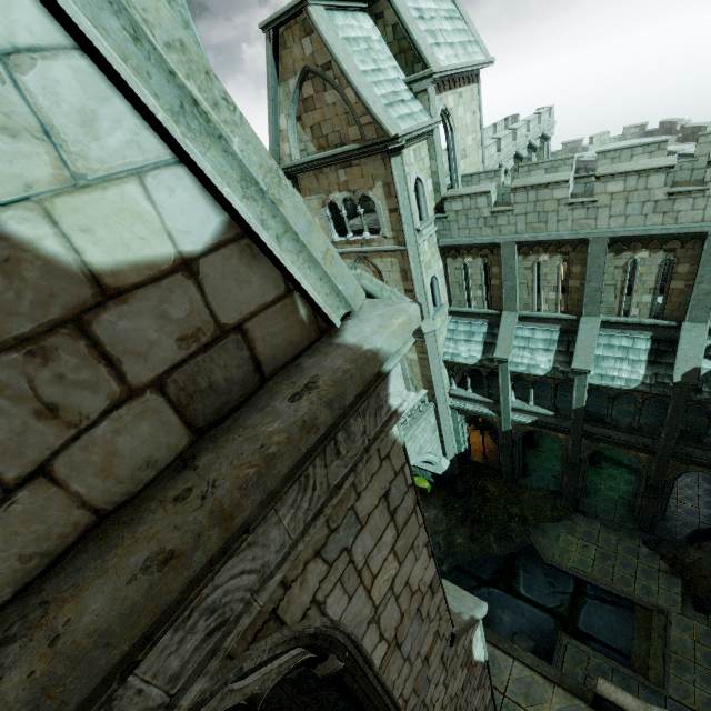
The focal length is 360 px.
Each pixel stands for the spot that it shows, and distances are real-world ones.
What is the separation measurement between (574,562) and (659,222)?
15.5m

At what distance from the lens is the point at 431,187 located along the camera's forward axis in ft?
51.8

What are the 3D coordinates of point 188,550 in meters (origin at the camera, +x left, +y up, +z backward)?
(0.56, -0.65, -1.18)

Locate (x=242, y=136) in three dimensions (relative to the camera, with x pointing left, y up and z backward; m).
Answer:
(0.44, 0.86, -1.39)

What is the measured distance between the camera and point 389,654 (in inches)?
139

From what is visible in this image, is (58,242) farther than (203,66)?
No

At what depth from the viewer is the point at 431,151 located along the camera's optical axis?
1506 cm

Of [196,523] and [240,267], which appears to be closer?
[196,523]

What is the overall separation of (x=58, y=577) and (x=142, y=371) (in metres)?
0.71

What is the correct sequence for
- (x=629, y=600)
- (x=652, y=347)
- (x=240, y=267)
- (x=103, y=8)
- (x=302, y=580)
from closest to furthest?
(x=103, y=8) < (x=240, y=267) < (x=302, y=580) < (x=652, y=347) < (x=629, y=600)

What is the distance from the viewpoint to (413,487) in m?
3.43

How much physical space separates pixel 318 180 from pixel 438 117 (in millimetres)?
5565

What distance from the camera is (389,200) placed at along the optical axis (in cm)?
1456

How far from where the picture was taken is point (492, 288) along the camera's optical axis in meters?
16.8

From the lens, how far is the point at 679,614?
14875 millimetres

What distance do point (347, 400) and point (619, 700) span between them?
12.0m

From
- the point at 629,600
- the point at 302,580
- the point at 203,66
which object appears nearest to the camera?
the point at 203,66

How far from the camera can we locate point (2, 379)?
104cm

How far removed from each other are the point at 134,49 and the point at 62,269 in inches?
28.6

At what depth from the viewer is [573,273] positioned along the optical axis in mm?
14484

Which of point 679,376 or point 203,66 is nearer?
point 203,66

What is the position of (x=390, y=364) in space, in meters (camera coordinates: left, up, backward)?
(-0.21, -0.06, -2.14)

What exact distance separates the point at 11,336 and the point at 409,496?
3.14m
